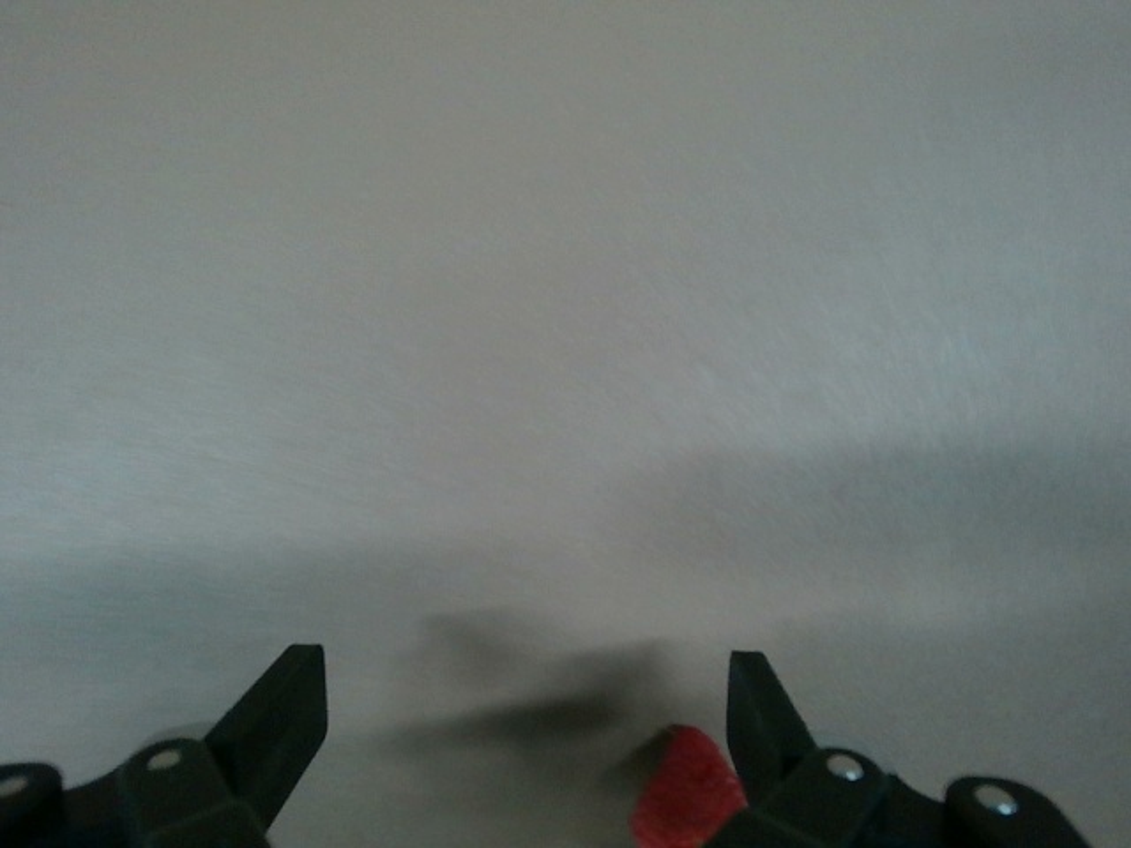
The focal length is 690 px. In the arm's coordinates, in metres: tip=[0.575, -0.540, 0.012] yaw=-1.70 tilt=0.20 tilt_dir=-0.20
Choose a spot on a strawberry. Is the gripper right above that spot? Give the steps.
Strawberry: at (686, 795)
Going straight down, the gripper lands at: (531, 672)
Error right in the image ≈ 0.039 m
Error up in the image ≈ -0.027 m
Image right, in the arm's axes = (cos(yaw), sin(yaw)) = (cos(-1.70), sin(-1.70)) = (-0.129, -0.992)
Image up, in the arm's axes = (-sin(yaw), cos(yaw)) = (0.992, -0.129)
Move = error right * image right + error up * image up = 0.039 * (-0.129, -0.992) + (-0.027) * (0.992, -0.129) = (-0.032, -0.035) m
Target = tip + move = (0.575, -0.540) + (-0.032, -0.035) = (0.543, -0.575) m
Length of the move = sqrt((-0.032)^2 + (-0.035)^2) = 0.047 m
Lined up (within 0.02 m)? 0.047 >= 0.02, so no
